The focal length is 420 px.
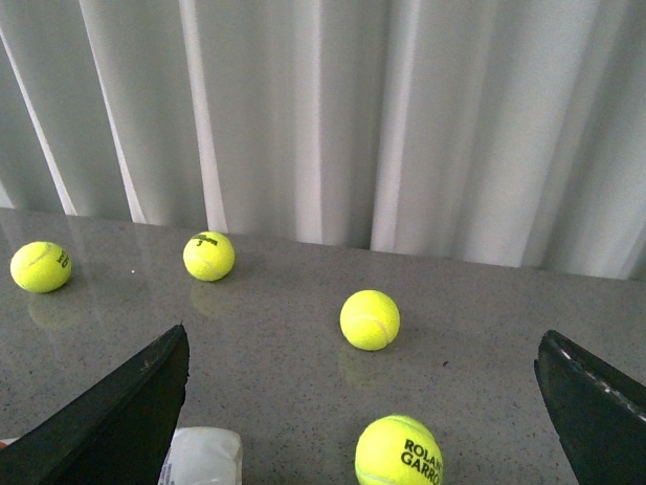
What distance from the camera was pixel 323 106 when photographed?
1.843 feet

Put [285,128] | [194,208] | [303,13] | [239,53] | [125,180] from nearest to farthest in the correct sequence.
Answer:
[303,13] → [239,53] → [285,128] → [125,180] → [194,208]

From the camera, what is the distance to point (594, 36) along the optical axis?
0.49 m

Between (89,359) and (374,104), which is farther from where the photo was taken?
(374,104)

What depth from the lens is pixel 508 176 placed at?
587 millimetres

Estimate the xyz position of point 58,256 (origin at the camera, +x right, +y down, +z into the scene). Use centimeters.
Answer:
(-34.7, 1.8, 54.1)

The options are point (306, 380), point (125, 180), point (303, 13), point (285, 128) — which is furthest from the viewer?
point (125, 180)

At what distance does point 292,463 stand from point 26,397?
10.97 inches

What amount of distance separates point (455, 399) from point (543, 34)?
43.1 centimetres

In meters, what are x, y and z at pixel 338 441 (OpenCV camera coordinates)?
(0.014, 0.182, 0.379)

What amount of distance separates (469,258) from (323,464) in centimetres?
43.1

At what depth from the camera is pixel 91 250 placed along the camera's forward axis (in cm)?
64.3

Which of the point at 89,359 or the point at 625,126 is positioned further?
the point at 625,126

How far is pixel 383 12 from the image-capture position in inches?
20.54

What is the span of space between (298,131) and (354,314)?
29.1cm

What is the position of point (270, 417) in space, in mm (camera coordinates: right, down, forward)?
(-51, 169, 400)

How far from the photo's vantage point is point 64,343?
477 millimetres

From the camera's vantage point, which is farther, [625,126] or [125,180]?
[125,180]

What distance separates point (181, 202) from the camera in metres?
0.73

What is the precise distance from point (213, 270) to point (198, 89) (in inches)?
9.79

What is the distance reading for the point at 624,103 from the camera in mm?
532

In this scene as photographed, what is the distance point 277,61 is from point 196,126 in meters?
0.16

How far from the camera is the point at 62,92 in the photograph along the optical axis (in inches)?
24.75
